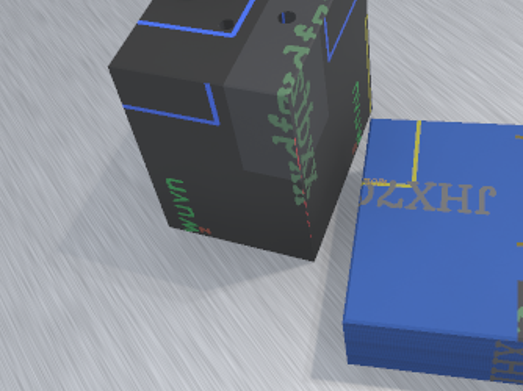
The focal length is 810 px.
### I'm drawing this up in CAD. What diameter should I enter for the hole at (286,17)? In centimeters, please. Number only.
0.5

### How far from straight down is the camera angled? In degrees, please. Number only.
38

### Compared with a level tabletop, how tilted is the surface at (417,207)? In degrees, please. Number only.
0

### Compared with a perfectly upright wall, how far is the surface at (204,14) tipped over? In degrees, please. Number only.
90

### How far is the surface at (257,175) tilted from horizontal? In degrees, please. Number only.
90

